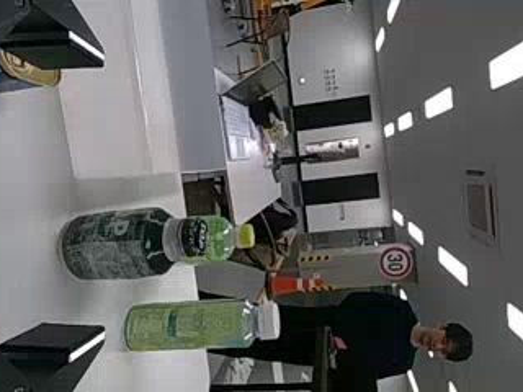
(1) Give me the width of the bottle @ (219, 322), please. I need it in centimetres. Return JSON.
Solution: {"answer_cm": 5.4}
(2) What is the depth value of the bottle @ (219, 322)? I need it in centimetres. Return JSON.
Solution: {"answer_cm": 41.1}
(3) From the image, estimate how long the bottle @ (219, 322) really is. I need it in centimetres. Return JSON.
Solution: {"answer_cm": 18.4}
